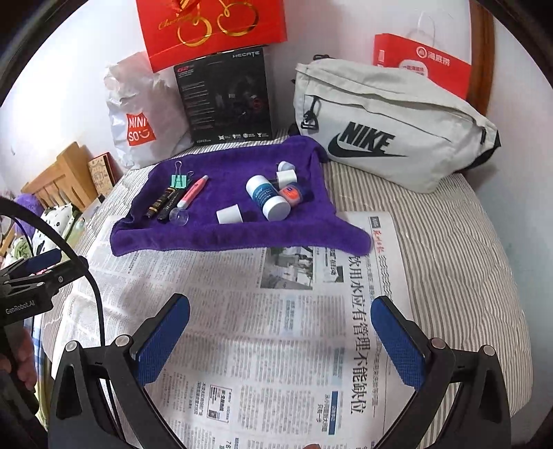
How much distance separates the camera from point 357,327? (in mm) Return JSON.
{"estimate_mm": 198}

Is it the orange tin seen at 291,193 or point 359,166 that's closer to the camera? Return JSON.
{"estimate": "orange tin seen at 291,193"}

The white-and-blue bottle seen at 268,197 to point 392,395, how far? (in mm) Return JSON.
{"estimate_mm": 280}

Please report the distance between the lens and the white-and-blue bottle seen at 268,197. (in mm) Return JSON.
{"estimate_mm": 280}

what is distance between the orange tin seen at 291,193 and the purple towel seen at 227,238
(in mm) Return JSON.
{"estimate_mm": 112}

